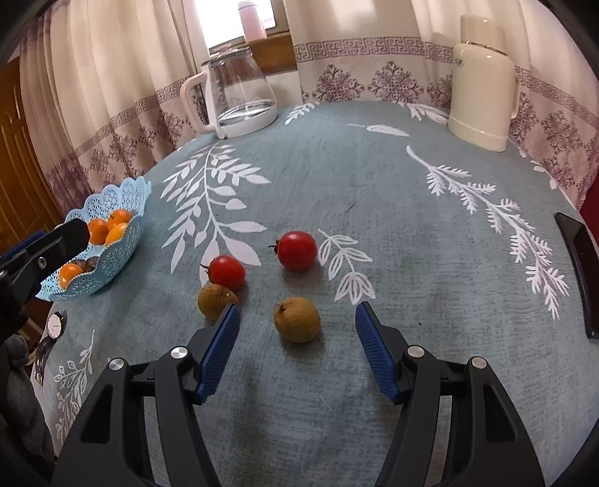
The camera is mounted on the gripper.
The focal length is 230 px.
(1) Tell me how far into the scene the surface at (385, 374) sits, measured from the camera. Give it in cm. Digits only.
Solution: 7.1
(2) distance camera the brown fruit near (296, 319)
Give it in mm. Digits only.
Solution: 122
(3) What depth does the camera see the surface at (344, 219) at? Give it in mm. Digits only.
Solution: 201
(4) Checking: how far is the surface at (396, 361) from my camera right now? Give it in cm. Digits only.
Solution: 6.9
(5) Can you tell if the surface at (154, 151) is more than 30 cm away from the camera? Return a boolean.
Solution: True
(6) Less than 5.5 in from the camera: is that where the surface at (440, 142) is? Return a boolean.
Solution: False
